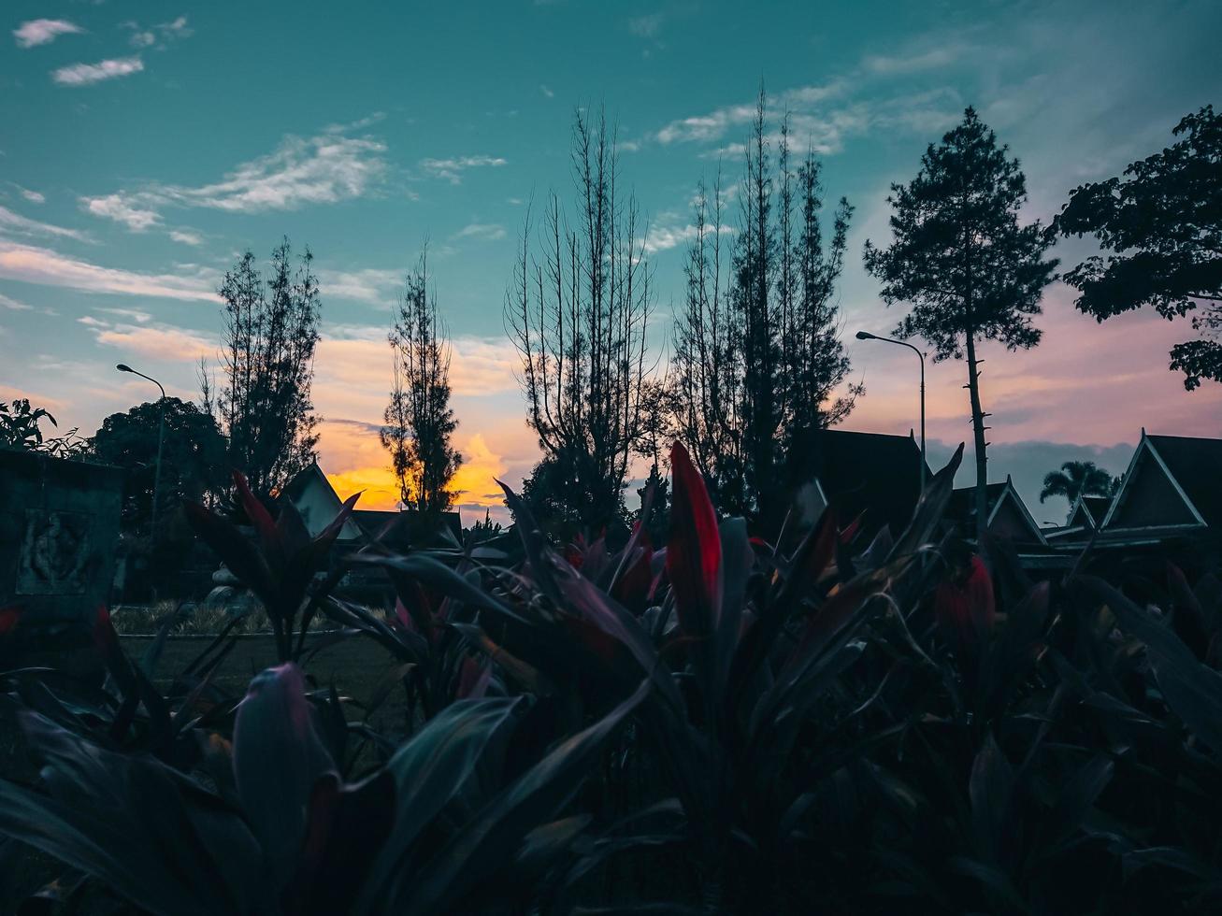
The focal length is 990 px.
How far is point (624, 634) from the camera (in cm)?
149.7
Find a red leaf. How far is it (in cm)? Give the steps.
Pixel: (693, 550)
Endpoints: (679, 442), (700, 636)
Span in pixels = sqrt((700 - 679)^2 + (636 - 442)^2) = 195 px
Real span: about 30.6 cm
Depth = focal length * real span / span in pixels = 990 * 30.6 / 195 = 155.4 cm
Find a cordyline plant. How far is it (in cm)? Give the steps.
Pixel: (273, 557)
Endpoints: (234, 474), (309, 623)
Span in pixels = sqrt((309 - 234)^2 + (623 - 474)^2) = 167 px
Real span: about 38.5 cm
Depth = focal length * real span / span in pixels = 990 * 38.5 / 167 = 228.2 cm
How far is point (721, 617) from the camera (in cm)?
156.4
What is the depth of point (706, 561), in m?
1.564
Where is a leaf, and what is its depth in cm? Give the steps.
Pixel: (278, 763)
Endpoints: (278, 667), (280, 884)
Span in pixels = sqrt((280 - 278)^2 + (884 - 667)^2) = 217 px
Real span: about 26.7 cm
Depth = focal length * real span / span in pixels = 990 * 26.7 / 217 = 121.8 cm
